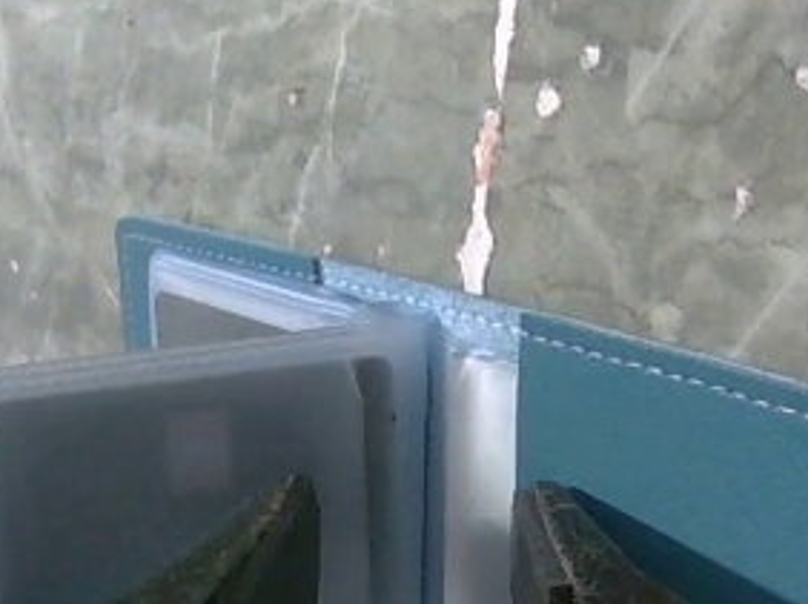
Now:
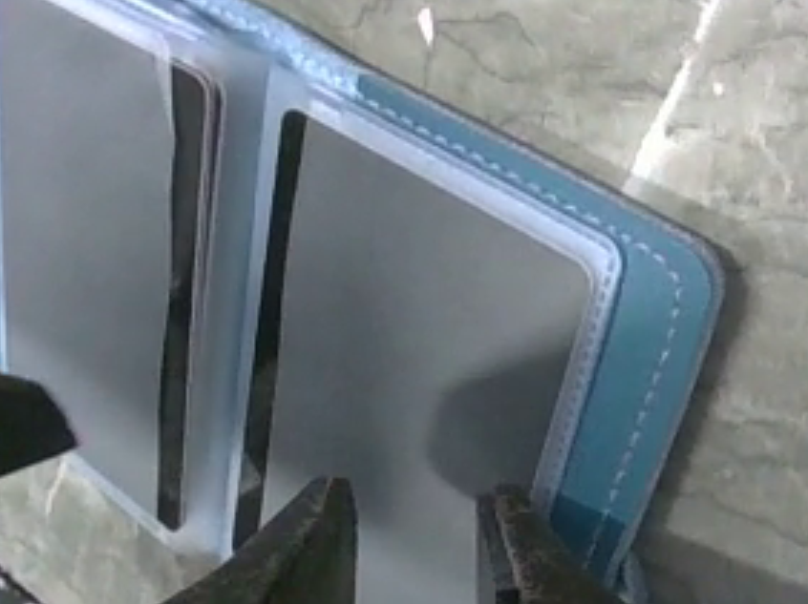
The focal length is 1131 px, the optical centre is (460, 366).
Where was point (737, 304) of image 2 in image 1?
moved
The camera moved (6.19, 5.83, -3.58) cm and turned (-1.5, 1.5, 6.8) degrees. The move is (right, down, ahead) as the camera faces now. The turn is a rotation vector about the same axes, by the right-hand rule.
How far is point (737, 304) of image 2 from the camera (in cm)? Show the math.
Same point in image 1: it moved, so can't triangulate
Depth ≈ 12.7 cm
